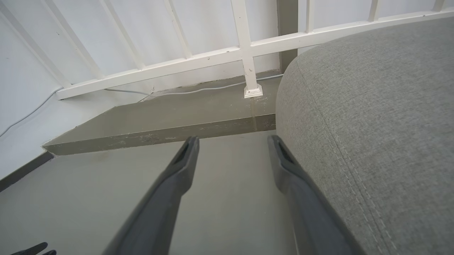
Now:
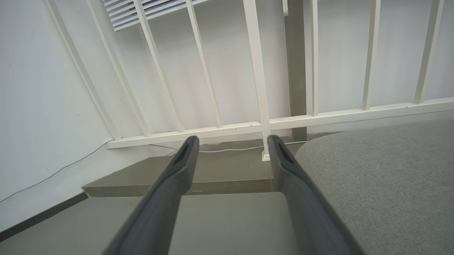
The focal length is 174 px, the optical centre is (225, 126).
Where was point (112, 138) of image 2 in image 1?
[61, 85]
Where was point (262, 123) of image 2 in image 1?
[242, 47]
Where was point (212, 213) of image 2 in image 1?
hidden
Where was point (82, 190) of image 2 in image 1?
[44, 150]
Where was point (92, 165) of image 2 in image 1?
[45, 120]
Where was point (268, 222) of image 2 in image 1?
[251, 163]
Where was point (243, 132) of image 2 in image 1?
[218, 62]
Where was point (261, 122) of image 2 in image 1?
[240, 46]
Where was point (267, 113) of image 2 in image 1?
[247, 34]
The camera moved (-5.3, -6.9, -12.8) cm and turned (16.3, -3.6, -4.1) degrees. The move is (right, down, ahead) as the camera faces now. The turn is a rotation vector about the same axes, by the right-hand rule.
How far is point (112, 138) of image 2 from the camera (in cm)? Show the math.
Same point in image 1: (61, 85)
Lens distortion: too large to triangulate
Depth: about 93.4 cm
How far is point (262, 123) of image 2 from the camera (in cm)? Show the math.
Same point in image 1: (242, 47)
Lens distortion: small
With the camera's turn undone = (242, 47) rotated by (-16.3, 3.6, 4.1) degrees = (255, 102)
Disparity in y = 102 - 123 = -21 px
Pixels from centre = 102 - 126 = -24 px
Depth = (focal length * move down - pixels from centre * move ahead) / disparity = (174 * (-6.9) - (-24) * (-12.8)) / (-21) = (-1200.6 - 307.2) / (-21) = -1507.8 / (-21) = 71.8 cm
